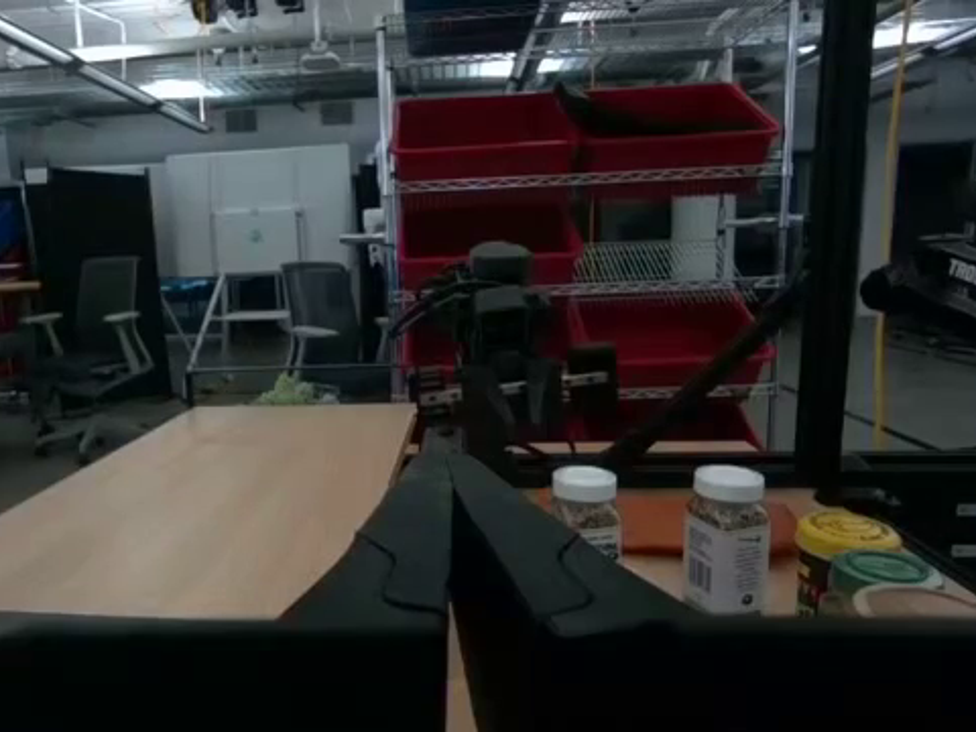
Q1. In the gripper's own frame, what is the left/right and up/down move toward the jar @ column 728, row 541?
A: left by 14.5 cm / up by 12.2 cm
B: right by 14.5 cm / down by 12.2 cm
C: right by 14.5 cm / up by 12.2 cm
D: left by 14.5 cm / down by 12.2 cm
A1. B: right by 14.5 cm / down by 12.2 cm

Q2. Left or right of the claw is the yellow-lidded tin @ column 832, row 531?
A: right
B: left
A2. A: right

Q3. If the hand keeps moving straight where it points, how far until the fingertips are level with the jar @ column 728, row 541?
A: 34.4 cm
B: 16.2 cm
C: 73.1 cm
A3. B: 16.2 cm

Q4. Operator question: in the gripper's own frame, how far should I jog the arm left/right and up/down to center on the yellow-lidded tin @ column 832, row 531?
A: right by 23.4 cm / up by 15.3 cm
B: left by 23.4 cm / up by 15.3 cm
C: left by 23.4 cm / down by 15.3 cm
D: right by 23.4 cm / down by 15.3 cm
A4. D: right by 23.4 cm / down by 15.3 cm

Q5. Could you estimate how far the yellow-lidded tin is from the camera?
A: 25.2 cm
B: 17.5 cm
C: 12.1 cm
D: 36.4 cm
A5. D: 36.4 cm

